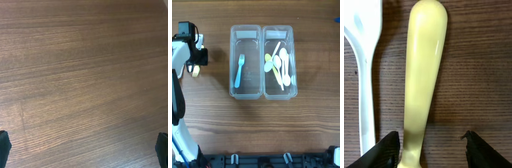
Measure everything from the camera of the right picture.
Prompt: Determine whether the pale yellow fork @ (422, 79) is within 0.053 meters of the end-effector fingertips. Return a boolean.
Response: true

